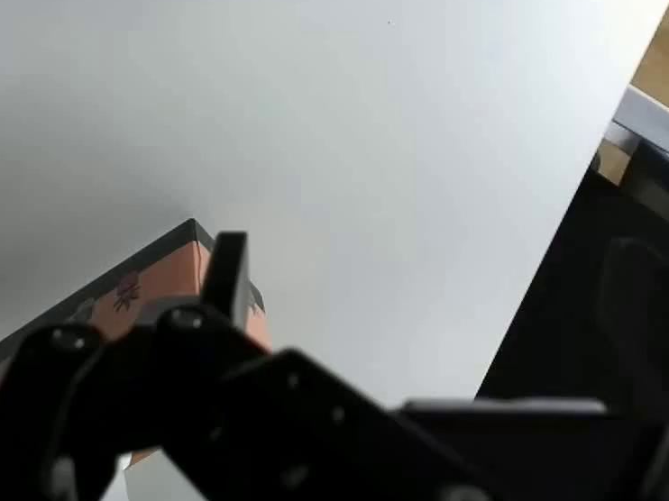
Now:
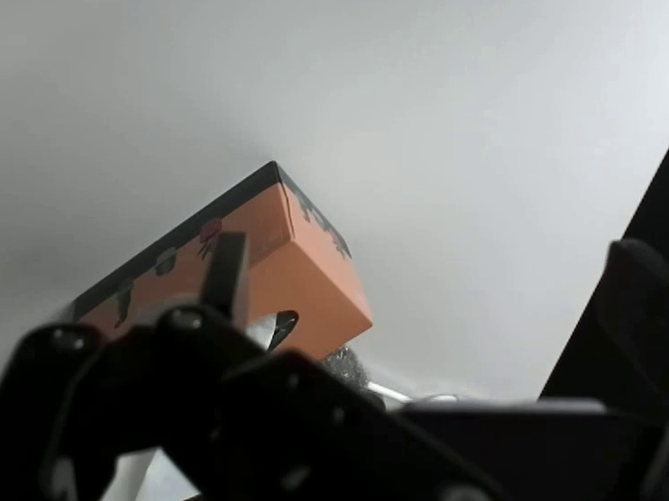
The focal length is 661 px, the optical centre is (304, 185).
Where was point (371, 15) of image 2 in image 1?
[284, 90]
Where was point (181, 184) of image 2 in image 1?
[103, 237]
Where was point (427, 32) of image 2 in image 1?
[337, 107]
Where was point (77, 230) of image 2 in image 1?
[0, 277]
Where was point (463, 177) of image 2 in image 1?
[374, 237]
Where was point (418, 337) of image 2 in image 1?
hidden
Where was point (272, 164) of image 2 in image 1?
[191, 221]
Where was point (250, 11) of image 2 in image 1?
[171, 82]
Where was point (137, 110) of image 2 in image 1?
[62, 168]
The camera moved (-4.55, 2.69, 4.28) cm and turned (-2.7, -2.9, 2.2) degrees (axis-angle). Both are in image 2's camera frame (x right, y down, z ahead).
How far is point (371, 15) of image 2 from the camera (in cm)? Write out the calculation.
Match in image 1: (284, 90)
Lens distortion: small
Corrected for the turn = (284, 90) rotated by (2.7, 2.9, -2.2) degrees = (313, 58)
Shift in x = 313 - 371 = -58 px
Pixels from centre = 313 - 304 = 9 px
Depth = (focal length * move right - pixels from centre * move ahead) / shift = (661 * (-4.55) - 9 * 4.28) / (-58) = (-3007.55 - 38.52) / (-58) = -3046.07 / (-58) = 52.5 cm
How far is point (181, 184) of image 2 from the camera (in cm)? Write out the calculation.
Match in image 1: (103, 237)
Lens distortion: small
Corrected for the turn = (103, 237) rotated by (2.7, 2.9, -2.2) degrees = (141, 212)
Shift in x = 141 - 181 = -40 px
Pixels from centre = 141 - 304 = -163 px
Depth = (focal length * move right - pixels from centre * move ahead) / shift = (661 * (-4.55) - (-163) * 4.28) / (-40) = (-3007.55 - (-697.64)) / (-40) = -2309.91 / (-40) = 57.7 cm
